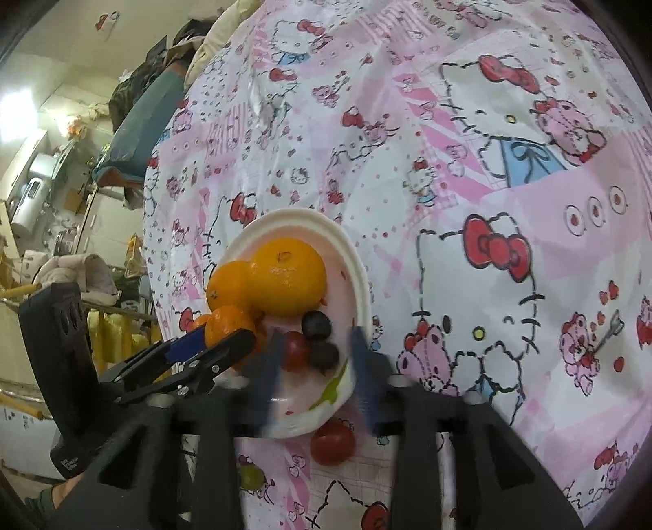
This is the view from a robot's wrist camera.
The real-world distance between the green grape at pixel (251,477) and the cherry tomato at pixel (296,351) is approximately 153 mm.
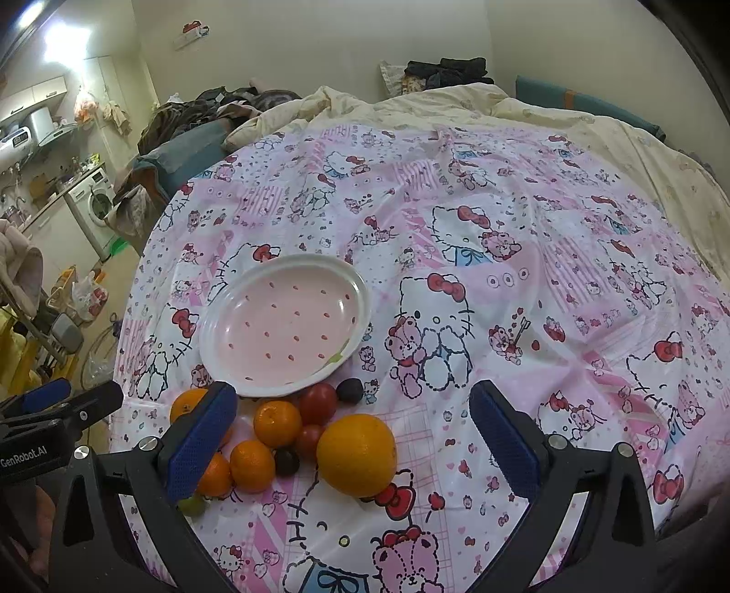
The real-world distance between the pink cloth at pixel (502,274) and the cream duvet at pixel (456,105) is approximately 1120 mm.
